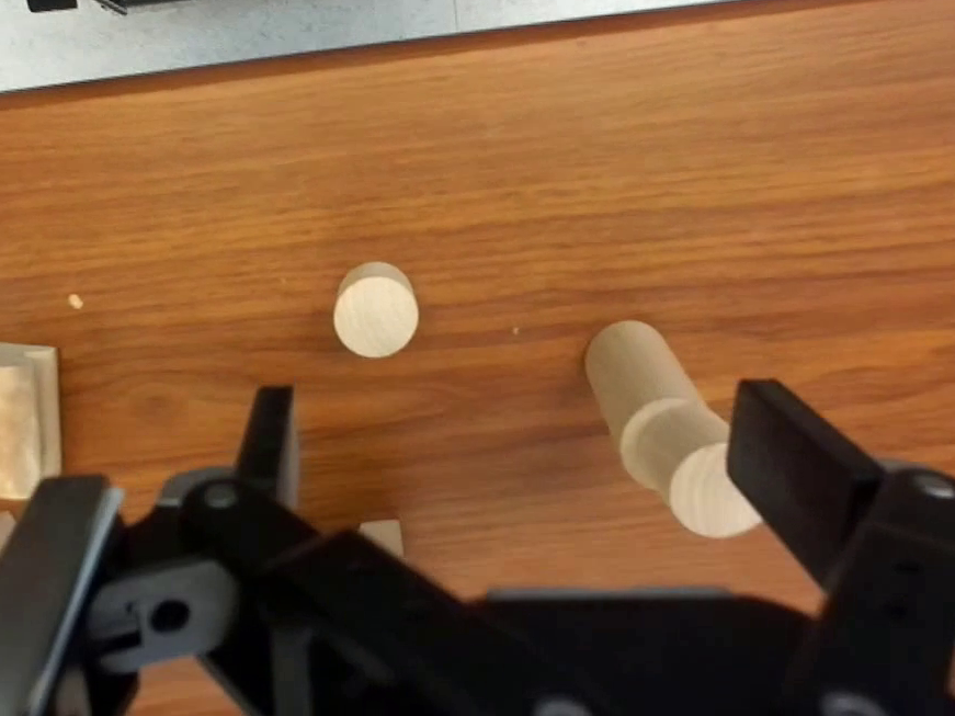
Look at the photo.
[request] How wide do my fingers need to spread to hold the slender wooden post at (667, 430) (mm)? Reply in plain English.
[reply] About 32mm, judging by the image.
[request] In this picture, how far from the camera is the block at (377, 314) (mm)? Reply in plain English.
[reply] Around 275mm.
[request] Measure the straight-line distance from the slender wooden post at (667, 430) to the block at (377, 314). Use mm. Reply in plain English.
[reply] Straight line: 100mm.
[request] For this image, determine the depth of the slender wooden post at (667, 430). Use mm. Reply in plain English.
[reply] Estimated at 240mm.
